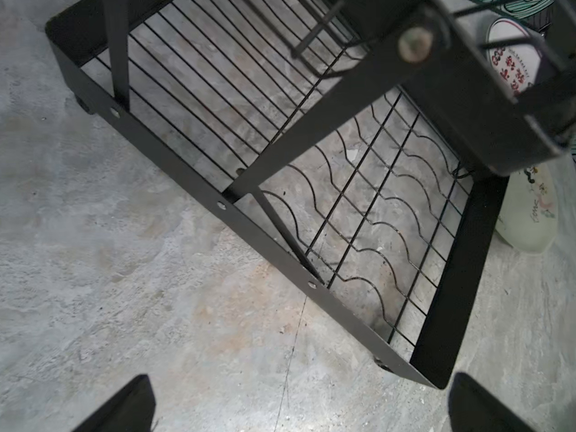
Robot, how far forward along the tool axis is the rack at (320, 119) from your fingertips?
~59 millimeters
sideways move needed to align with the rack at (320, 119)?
9 millimeters right
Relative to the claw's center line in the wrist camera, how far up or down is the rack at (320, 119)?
64 millimeters up
